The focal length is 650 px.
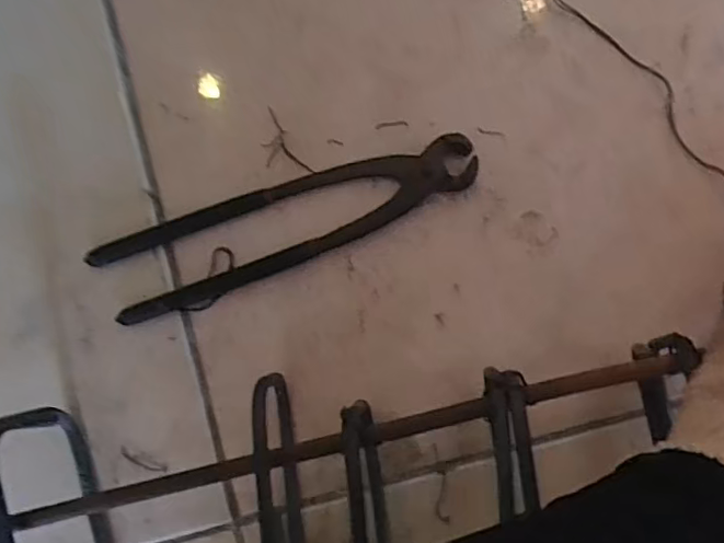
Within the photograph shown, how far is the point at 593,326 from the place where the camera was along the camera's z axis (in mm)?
370

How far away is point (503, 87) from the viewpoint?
378 millimetres

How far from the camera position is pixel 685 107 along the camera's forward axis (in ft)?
1.227

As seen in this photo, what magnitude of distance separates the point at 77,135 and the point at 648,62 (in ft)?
1.091

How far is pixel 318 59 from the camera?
0.381m

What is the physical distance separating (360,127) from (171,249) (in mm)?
131

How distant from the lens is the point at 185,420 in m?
0.373

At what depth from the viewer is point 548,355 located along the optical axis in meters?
0.367

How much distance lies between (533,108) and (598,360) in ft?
0.489

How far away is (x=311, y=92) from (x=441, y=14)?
8.9 cm

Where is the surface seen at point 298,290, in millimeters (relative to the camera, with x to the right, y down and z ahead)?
(-37, 11, 376)

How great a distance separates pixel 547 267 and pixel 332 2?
7.87 inches

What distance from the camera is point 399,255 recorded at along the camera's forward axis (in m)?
0.375

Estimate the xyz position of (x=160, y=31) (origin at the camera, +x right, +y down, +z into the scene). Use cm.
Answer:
(-12.0, -14.3, 38.6)

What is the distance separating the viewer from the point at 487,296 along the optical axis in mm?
372

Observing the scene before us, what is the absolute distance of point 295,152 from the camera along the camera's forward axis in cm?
37.9

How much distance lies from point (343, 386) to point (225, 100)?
18.1 cm

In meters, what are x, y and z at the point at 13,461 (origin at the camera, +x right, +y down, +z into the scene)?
(-0.169, 0.092, 0.315)
